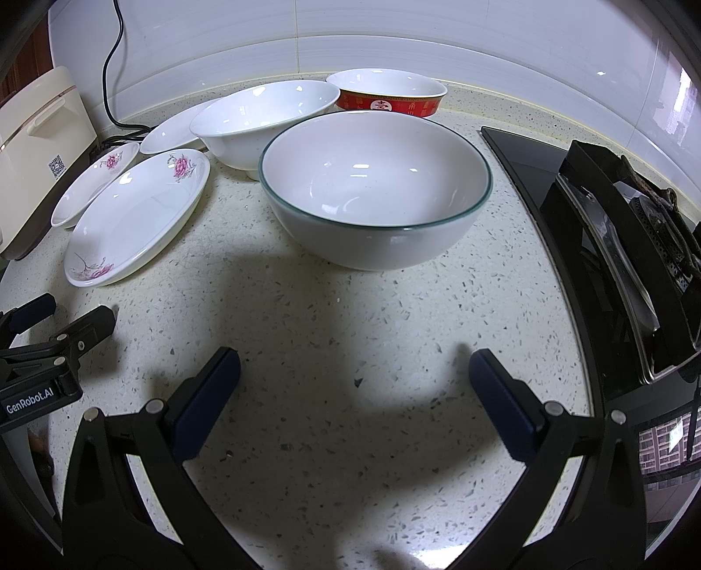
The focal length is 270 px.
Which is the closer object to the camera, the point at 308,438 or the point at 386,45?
the point at 308,438

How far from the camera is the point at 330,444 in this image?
0.318ft

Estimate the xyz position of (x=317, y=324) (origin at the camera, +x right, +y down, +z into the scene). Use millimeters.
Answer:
(-18, 24, 129)

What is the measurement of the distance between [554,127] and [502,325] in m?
0.341

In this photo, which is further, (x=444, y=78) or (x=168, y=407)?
(x=444, y=78)

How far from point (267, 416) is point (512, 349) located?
4.94 inches

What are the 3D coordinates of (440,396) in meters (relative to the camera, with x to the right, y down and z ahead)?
(0.039, 0.055, 0.109)

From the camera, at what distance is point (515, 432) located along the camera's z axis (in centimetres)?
6.5

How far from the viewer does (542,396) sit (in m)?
0.105

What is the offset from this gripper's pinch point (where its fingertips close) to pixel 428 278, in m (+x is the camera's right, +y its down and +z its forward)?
(0.040, -0.035, 0.017)

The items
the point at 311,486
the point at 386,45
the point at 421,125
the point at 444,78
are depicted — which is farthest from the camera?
the point at 444,78

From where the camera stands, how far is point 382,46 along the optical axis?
0.232 metres

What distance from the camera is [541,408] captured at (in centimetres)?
6.3

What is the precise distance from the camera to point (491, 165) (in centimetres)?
21.9

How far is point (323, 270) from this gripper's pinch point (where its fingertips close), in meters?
0.047

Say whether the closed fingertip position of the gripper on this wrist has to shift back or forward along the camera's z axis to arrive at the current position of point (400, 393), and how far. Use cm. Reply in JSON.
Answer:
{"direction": "back", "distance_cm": 1.9}

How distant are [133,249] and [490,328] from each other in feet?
0.804

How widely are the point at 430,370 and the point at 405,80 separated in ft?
0.867

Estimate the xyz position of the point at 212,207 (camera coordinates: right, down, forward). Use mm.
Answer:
(-107, -51, 178)

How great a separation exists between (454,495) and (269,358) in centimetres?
10.7

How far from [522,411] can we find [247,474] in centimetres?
11.1

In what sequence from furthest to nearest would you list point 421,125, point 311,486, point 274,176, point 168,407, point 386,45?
point 386,45 → point 421,125 → point 274,176 → point 311,486 → point 168,407

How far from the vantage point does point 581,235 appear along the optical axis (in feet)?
0.508

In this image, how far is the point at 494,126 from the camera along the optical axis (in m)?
0.275

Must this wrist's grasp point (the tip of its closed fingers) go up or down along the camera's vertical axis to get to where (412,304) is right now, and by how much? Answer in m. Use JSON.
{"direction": "up", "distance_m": 0.022}

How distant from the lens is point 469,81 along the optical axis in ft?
0.826

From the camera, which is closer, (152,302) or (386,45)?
(152,302)
